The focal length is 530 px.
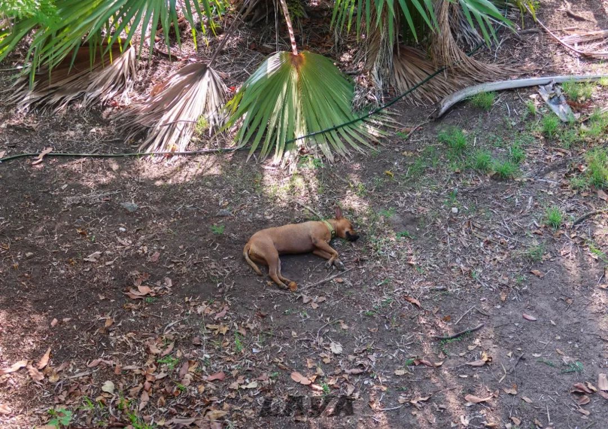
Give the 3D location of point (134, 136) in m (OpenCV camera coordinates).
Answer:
(-2.04, -0.94, 6.43)

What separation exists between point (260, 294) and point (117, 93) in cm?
366

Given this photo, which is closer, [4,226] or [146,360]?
[146,360]

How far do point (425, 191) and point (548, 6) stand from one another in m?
4.00

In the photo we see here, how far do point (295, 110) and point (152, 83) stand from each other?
2254 mm

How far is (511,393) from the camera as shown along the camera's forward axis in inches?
159

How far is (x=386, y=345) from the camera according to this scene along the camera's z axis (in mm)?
4414

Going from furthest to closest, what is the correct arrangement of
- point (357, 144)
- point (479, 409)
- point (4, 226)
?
point (357, 144)
point (4, 226)
point (479, 409)

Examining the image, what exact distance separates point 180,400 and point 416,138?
394cm

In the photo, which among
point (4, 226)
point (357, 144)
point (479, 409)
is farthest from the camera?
point (357, 144)

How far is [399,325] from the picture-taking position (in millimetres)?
4574

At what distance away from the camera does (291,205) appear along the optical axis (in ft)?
18.7

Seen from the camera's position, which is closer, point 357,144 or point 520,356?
point 520,356

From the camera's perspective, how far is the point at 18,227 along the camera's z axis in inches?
204

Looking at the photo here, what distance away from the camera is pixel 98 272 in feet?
15.8

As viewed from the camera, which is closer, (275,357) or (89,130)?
(275,357)

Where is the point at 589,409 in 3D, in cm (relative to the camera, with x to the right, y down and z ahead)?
(208, 142, 390)

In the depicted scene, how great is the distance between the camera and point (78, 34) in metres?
5.67

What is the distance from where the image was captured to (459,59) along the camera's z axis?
21.5 feet

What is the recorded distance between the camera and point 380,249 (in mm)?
5215

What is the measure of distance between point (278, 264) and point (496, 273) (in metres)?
2.02

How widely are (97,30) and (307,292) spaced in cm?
344

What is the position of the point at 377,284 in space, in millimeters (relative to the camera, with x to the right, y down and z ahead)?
(675, 644, 4906)
